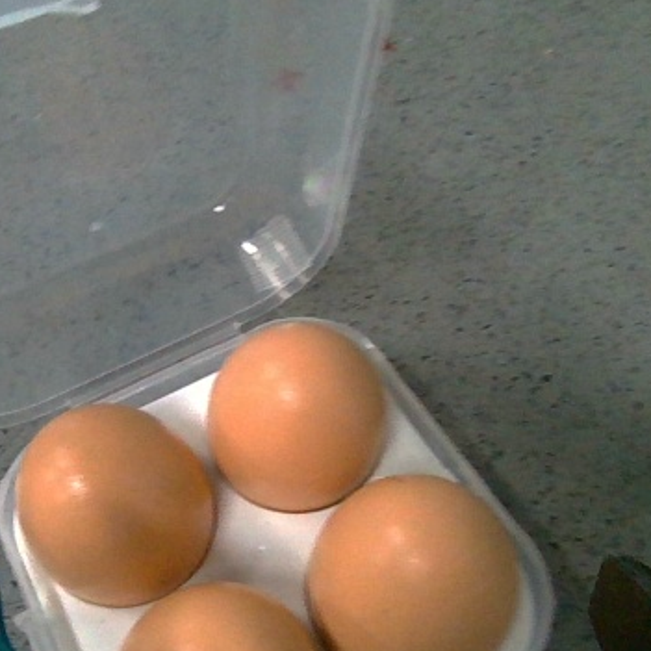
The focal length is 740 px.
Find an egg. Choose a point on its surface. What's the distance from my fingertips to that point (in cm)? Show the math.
Where the fingertips would meet: pixel (278, 576), depth ≈ 10.0 cm
Egg: pixel (414, 566), depth ≈ 13.3 cm
Ahead = object depth - fingertip depth = 13.3 - 10.0 = 3.3 cm
Right of the fingertips ≈ 2.7 cm
Down from the fingertips ≈ 0.6 cm
Straight-line distance = sqrt(ahead^2 + right^2 + down^2) = sqrt(3.3^2 + 2.7^2 + 0.6^2) = 4.3 cm
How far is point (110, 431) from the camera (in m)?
0.151
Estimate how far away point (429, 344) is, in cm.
22.9
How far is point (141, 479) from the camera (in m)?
0.147
